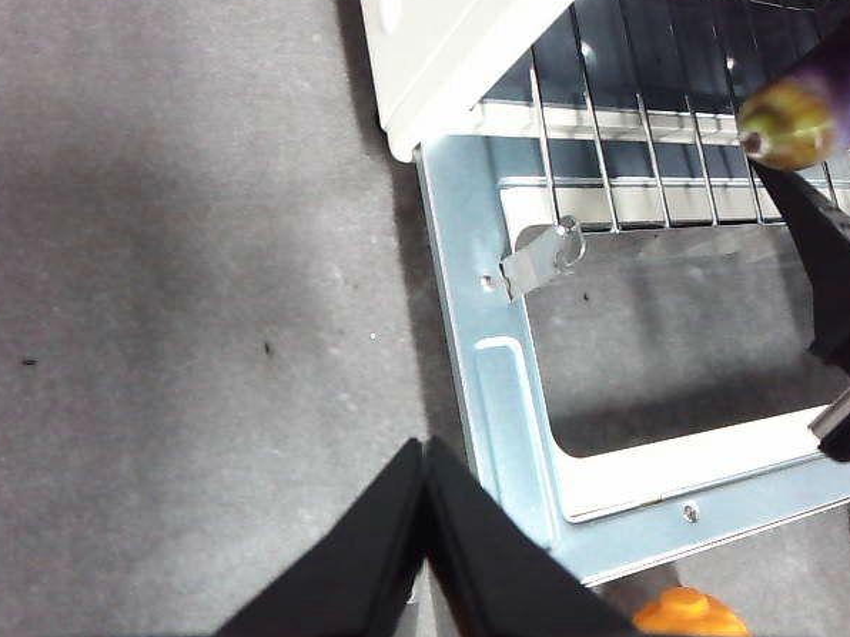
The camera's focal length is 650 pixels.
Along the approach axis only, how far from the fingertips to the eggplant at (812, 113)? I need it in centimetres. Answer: Approx. 12 centimetres.
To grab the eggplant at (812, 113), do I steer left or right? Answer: Right.
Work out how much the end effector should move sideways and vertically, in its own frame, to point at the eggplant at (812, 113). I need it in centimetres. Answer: 13 centimetres to the right, then 5 centimetres up.
